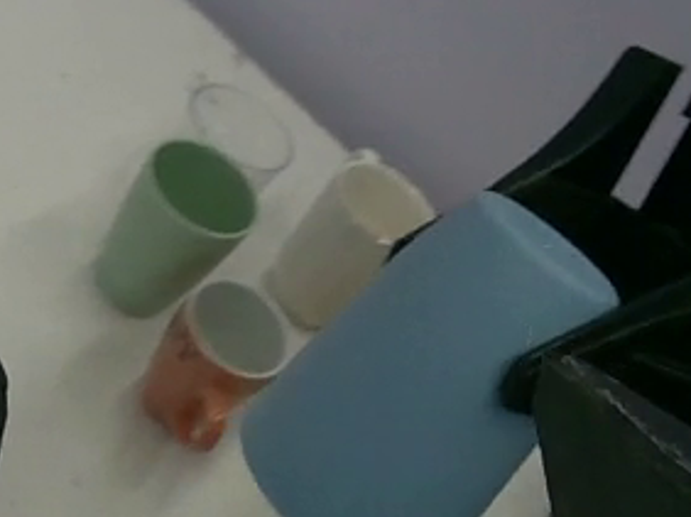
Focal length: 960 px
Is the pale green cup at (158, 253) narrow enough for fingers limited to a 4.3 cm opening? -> No.
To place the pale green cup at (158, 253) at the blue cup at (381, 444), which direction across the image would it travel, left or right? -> Right.
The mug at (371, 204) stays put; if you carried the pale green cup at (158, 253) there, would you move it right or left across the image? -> Right.
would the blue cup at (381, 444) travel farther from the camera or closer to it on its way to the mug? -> Farther.
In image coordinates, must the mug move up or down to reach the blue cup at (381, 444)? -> Down.
